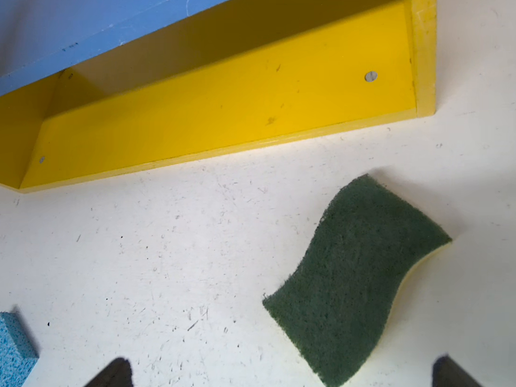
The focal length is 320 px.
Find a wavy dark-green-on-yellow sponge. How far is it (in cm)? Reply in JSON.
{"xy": [376, 235], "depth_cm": 20.0}
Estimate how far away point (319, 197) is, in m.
0.25
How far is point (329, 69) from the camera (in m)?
0.27
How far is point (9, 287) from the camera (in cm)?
37.6
